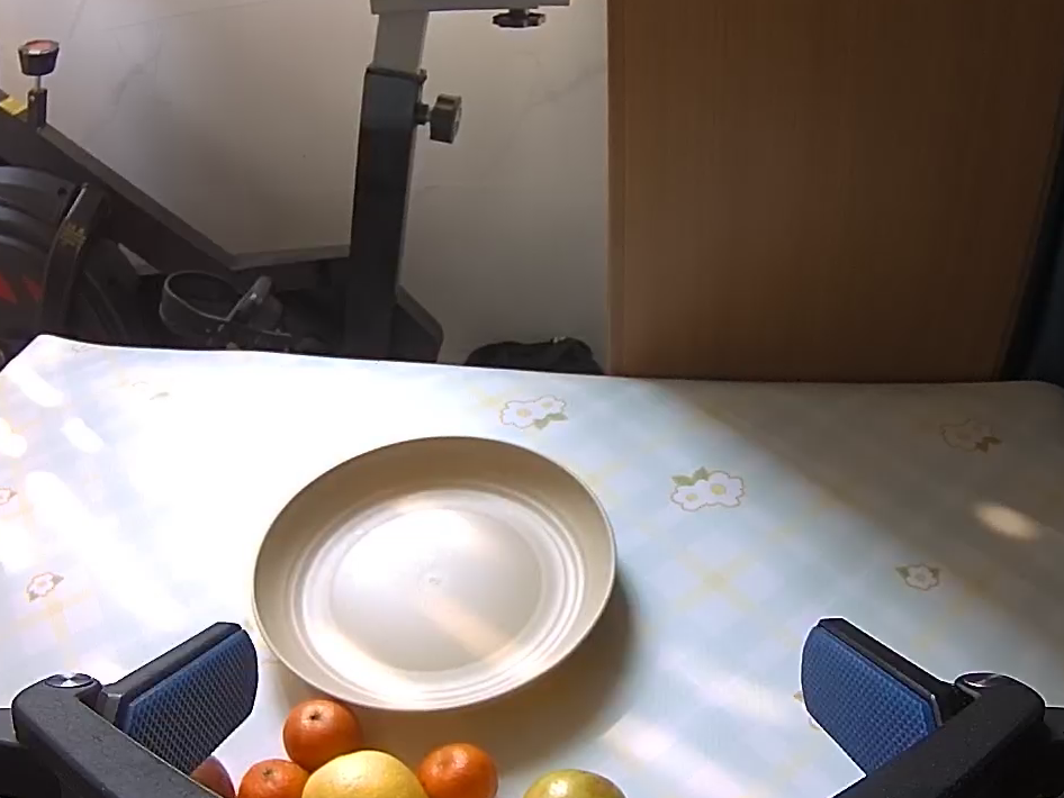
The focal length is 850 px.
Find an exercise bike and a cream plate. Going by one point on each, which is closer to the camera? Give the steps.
Exercise bike: pixel (111, 195), depth ~ 94.9 cm
Cream plate: pixel (344, 646), depth ~ 43.0 cm
Depths: 43.0 < 94.9
Closer to the camera: cream plate
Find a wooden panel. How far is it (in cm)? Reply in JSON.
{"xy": [828, 39], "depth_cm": 46.2}
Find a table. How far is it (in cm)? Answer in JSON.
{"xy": [794, 545], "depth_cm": 47.1}
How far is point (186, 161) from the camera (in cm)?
121.3
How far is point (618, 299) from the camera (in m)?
0.61
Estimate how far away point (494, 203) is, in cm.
122.3
